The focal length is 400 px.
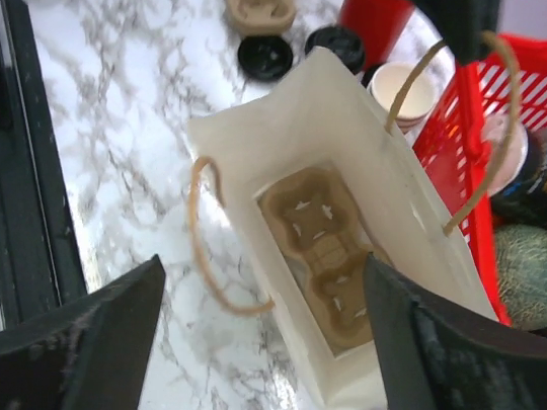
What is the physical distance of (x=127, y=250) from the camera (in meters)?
0.521

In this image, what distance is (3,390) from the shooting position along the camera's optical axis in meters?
0.064

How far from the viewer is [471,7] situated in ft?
0.530

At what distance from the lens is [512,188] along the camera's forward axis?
40.9 cm

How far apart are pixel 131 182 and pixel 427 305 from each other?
0.520 metres

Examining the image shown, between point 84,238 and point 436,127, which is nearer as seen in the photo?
point 436,127

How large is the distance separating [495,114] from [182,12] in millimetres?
521

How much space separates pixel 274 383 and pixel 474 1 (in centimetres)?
44.8

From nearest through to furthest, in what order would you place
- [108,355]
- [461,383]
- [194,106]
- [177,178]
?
[461,383] → [108,355] → [177,178] → [194,106]

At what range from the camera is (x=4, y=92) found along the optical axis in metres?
0.580

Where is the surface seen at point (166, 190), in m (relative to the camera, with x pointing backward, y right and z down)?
(-0.558, -0.149, -0.020)

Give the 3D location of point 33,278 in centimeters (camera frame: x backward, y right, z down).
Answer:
(-49.4, -29.9, 9.2)

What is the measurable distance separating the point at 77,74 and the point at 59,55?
47mm

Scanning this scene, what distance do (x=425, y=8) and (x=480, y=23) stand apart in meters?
0.028

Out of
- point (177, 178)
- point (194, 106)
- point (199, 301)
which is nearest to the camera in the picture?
point (199, 301)

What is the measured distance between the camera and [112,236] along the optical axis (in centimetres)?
52.5

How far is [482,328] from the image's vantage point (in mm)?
82

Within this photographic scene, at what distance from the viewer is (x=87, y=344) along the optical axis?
9.1 cm

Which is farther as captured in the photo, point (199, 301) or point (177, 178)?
point (177, 178)

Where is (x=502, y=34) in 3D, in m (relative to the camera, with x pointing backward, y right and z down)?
(-0.407, 0.236, -0.175)

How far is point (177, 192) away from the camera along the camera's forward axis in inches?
22.03

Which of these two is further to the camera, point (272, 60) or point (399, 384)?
point (272, 60)

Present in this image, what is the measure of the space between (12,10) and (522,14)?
2.652 feet
